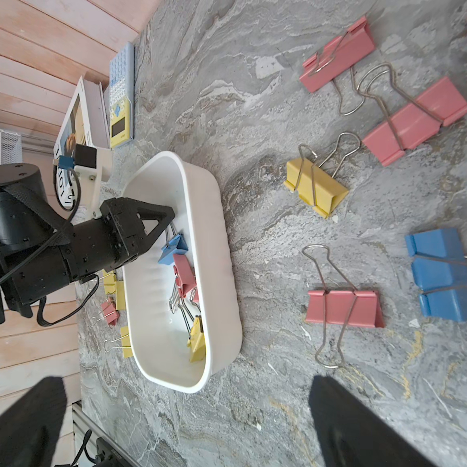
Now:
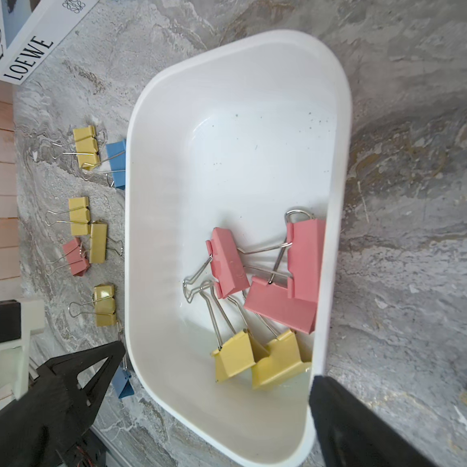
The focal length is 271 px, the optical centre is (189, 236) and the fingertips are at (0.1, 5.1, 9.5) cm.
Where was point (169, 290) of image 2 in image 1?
[160, 310]
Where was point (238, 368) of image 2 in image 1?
[195, 343]
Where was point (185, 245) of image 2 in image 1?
[166, 277]
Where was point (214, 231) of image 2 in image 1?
[174, 256]
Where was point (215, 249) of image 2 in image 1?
[177, 269]
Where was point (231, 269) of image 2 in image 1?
[182, 277]
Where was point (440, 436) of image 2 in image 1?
[302, 351]
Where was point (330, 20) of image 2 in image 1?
[204, 136]
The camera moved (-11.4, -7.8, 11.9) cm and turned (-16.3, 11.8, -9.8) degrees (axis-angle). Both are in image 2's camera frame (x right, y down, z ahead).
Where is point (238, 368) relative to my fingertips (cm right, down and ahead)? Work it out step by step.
Match in image 1: (195, 343)
Lens distortion: small
Without the rotation = (195, 343) rotated by (16.3, -11.8, 9.8) degrees = (129, 257)
Parallax in y = 257 - 368 = -111 px
Pixels from centre = 257 - 236 = 21 px
Depth = (focal length * move down - pixels from centre * move ahead) / parallax = (271 * (-7.8) - 21 * 11.9) / (-111) = (-2113.8 - 249.9) / (-111) = -2363.7 / (-111) = 21.3 cm
Right of the camera ≈ 3.9 cm
Down from the camera ≈ 9.7 cm
From the fingertips = (right, down, depth) - fingertips = (3.9, 9.7, 21.3) - (0.1, 5.1, 9.5) = (3.8, 4.6, 11.8) cm
Between the fingers? no
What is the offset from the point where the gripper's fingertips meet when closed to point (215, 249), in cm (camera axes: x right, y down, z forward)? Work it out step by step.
Match in image 1: (177, 269)
Lens distortion: small
Without the rotation = (177, 269) rotated by (16.3, -11.8, 9.8) degrees = (120, 184)
Parallax in x = 120 - 215 = -95 px
Pixels from centre = 120 - 189 = -69 px
Depth = (focal length * move right - pixels from centre * move ahead) / parallax = (271 * (-11.4) - (-69) * 11.9) / (-95) = (-3089.4 - (-821.1)) / (-95) = -2268.3 / (-95) = 23.9 cm
Right of the camera = (x - centre x) * depth / focal length = (215 - 189) * 23.9 / 271 = 2.3 cm
Down from the camera = (y - centre y) * depth / focal length = (249 - 236) * 23.9 / 271 = 1.1 cm
From the fingertips = (right, down, depth) - fingertips = (2.3, 1.1, 23.9) - (0.1, 5.1, 9.5) = (2.2, -4.0, 14.4) cm
Between the fingers? no
